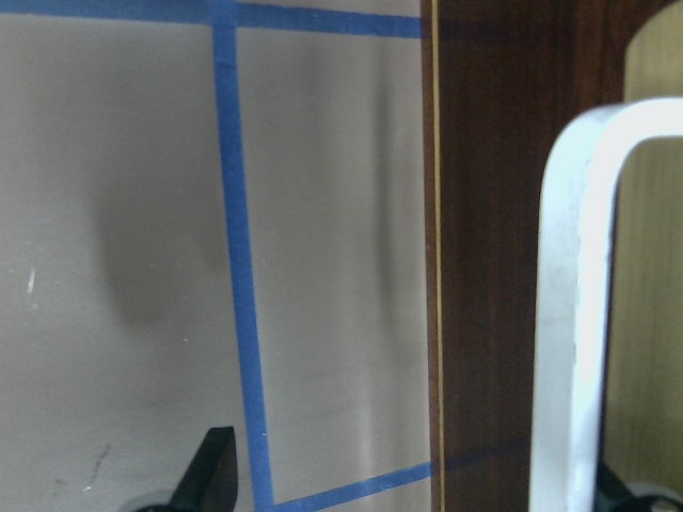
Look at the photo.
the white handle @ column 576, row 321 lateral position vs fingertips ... 48mm to the right
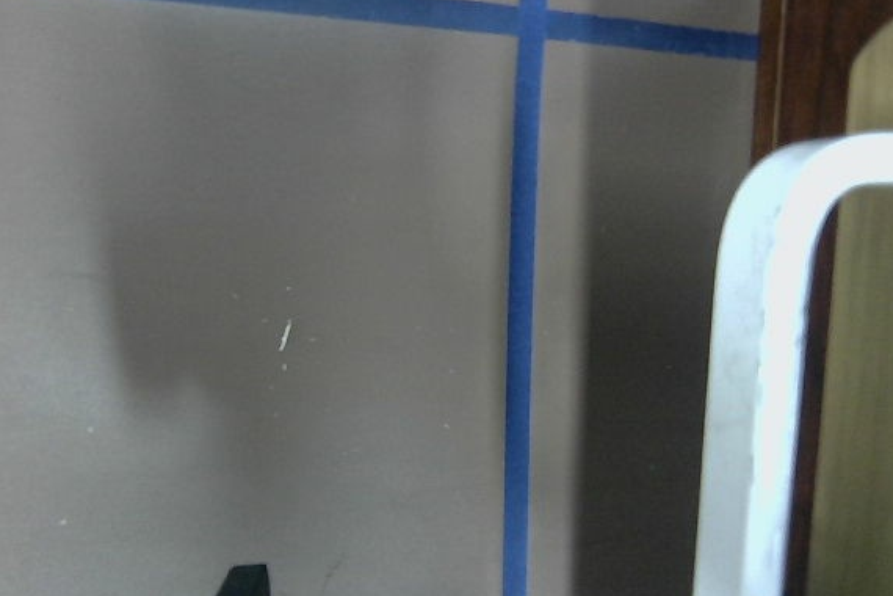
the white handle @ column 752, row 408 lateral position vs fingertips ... 49mm to the right
